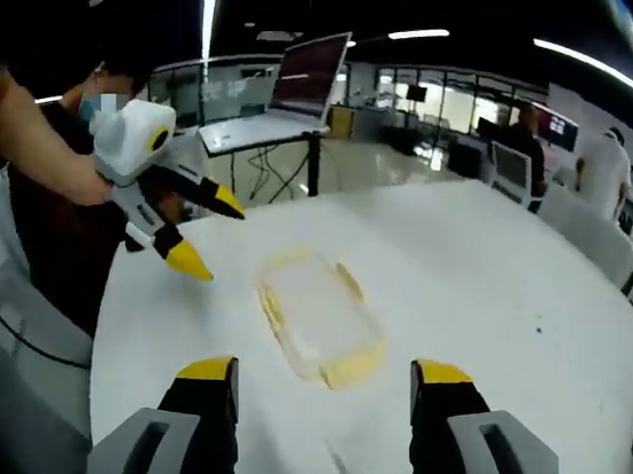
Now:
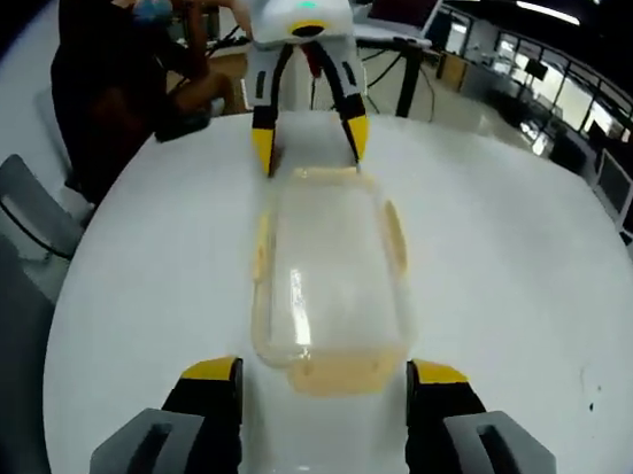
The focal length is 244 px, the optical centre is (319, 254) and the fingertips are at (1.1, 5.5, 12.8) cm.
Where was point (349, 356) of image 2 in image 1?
[353, 355]
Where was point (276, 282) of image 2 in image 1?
[289, 330]
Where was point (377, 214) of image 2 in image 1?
[332, 273]
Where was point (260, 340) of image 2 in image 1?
[296, 367]
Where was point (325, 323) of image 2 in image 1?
[330, 343]
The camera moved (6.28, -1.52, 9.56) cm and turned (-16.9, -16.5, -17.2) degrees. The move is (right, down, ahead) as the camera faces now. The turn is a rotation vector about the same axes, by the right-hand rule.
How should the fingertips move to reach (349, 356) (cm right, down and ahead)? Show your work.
Match in image 1: (353, 355)
Lens distortion: small
With the camera's turn undone = (353, 355) rotated by (16.9, 16.5, 17.2) degrees = (402, 298)
Disparity in y = 298 - 356 = -58 px
Pixels from centre = 298 - 254 = 44 px
Depth = (focal length · move down - pixels from centre · move ahead) / disparity = (244 · (-1.52) - 44 · 9.56) / (-58) = (-370.88 - 420.64) / (-58) = -791.52 / (-58) = 13.6 cm
Right of the camera ≈ 1.8 cm
Down from the camera ≈ 6.1 cm
From the fingertips = (right, down, depth) - fingertips = (1.8, 6.1, 13.6) - (1.1, 5.5, 12.8) = (0.7, 0.6, 0.8) cm
Between the fingers? maybe
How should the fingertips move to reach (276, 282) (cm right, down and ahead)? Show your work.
Match in image 1: (289, 330)
Lens distortion: small
With the camera's turn undone = (289, 330) rotated by (16.9, 16.5, 17.2) degrees = (349, 255)
Disparity in x = 349 - 276 = 73 px
Pixels from centre = 349 - 319 = 30 px
Depth = (focal length · move right - pixels from centre · move ahead) / disparity = (244 · 6.28 - 30 · 9.56) / 73 = (1532.32 - 286.8) / 73 = 1245.52 / 73 = 17.1 cm
Right of the camera = (x - centre x) · depth / focal length = (276 - 319) · 17.1 / 244 = -3.0 cm
Down from the camera = (y - centre y) · depth / focal length = (282 - 254) · 17.1 / 244 = 2.0 cm
From the fingertips = (right, down, depth) - fingertips = (-3.0, 2.0, 17.1) - (1.1, 5.5, 12.8) = (-4.1, -3.5, 4.3) cm
Between the fingers? no
